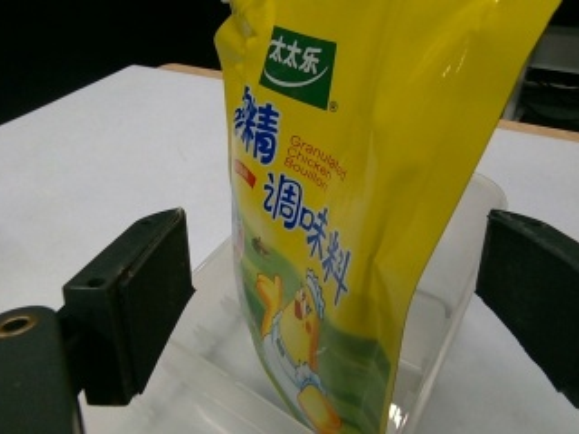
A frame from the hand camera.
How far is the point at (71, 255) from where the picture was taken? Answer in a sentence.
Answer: The z-distance from the camera to the point at (71, 255) is 0.334 m.
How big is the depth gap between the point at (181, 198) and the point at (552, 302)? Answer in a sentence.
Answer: The point at (181, 198) is farther from the camera than the point at (552, 302) by 0.299 m.
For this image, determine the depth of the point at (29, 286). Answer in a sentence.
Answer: The point at (29, 286) appears at a camera distance of 0.313 m.
